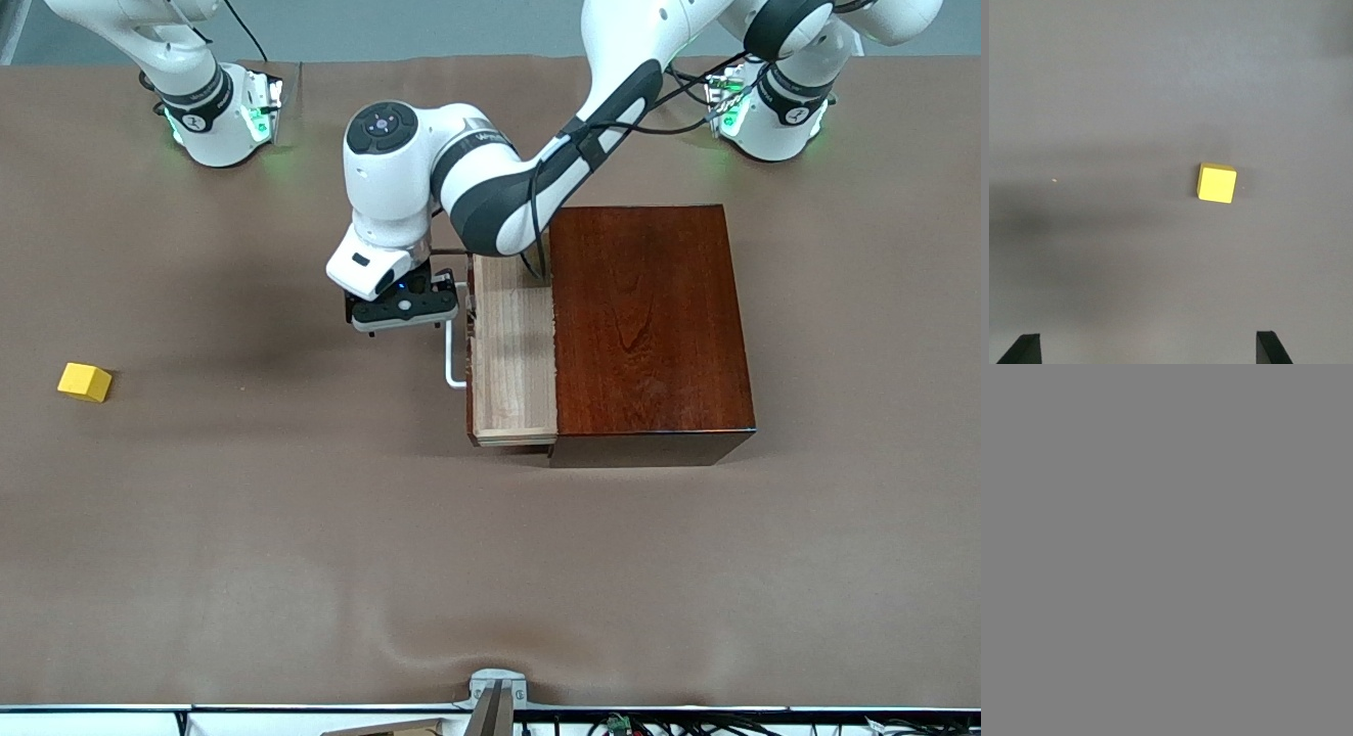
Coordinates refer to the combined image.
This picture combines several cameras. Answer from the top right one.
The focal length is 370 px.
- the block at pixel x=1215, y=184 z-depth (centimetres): 54
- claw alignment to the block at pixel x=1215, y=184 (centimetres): right 8 and up 5
